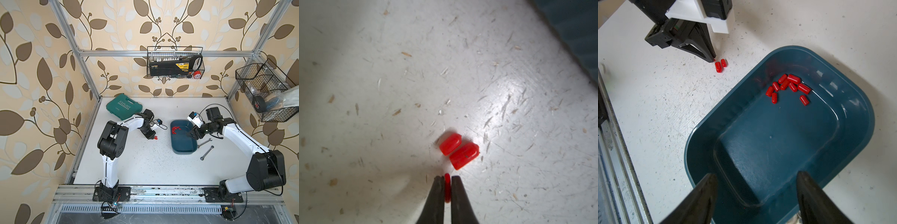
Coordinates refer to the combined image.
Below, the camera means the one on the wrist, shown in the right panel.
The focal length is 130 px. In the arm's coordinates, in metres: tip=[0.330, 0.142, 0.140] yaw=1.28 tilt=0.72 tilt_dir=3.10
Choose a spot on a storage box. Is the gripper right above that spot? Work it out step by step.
Storage box: at (871, 120)
Spot straight below the gripper: (768, 159)
Gap right in the picture ≈ 0.127 m
Gap up in the picture ≈ 0.051 m
Picture right, in the arm's axes = (cos(yaw), sin(yaw)) = (cos(1.28), sin(1.28)) = (0.287, 0.958)
Picture up, in the arm's axes = (-sin(yaw), cos(yaw)) = (-0.958, 0.287)
Move = gap right × picture right + gap up × picture up = 0.127 × (0.287, 0.958) + 0.051 × (-0.958, 0.287) = (-0.012, 0.136) m
Goal = tip + move = (0.330, 0.142) + (-0.012, 0.136) = (0.318, 0.278) m
Length of the move = √((-0.012)² + 0.136²) = 0.137 m
Lined up (within 0.02 m)? 0.137 ≥ 0.02, so no
